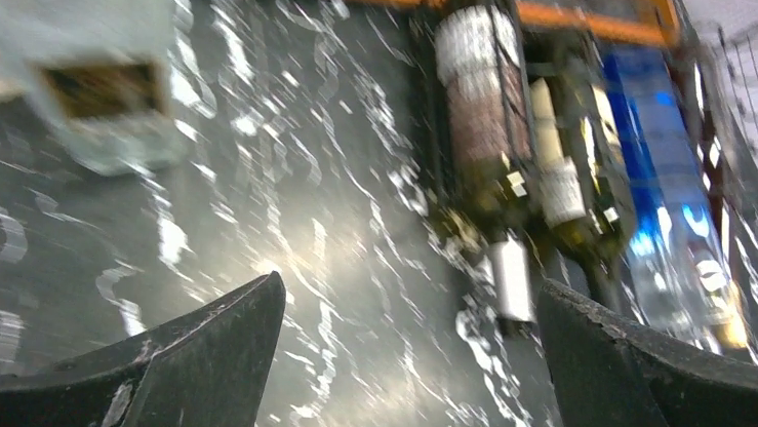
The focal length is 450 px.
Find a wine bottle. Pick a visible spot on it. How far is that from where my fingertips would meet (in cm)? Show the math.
Where the fingertips would meet: pixel (406, 282), depth ≈ 14.9 cm
Wine bottle: pixel (480, 76), depth ≈ 34.4 cm
Ahead = object depth − fingertip depth = 34.4 − 14.9 = 19.5 cm
Right of the fingertips ≈ 5.4 cm
Down from the fingertips ≈ -13.6 cm
Distance = √(ahead² + right² + down²) = √(19.5² + 5.4² + (-13.6)²) = 24.4 cm
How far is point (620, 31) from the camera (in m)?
0.510
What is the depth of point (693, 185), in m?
0.414
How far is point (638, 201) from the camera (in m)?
0.416
